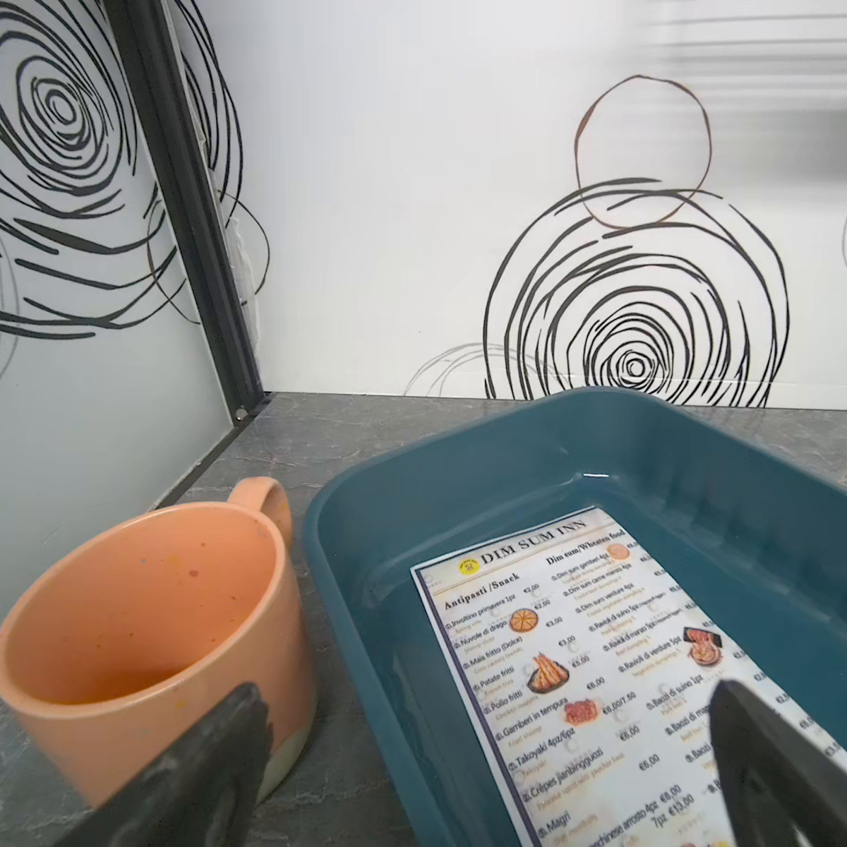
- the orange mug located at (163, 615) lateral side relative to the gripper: left
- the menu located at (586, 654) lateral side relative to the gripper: right
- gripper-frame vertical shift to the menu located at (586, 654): down 120 mm
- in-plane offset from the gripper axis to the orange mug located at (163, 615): left 145 mm, down 78 mm
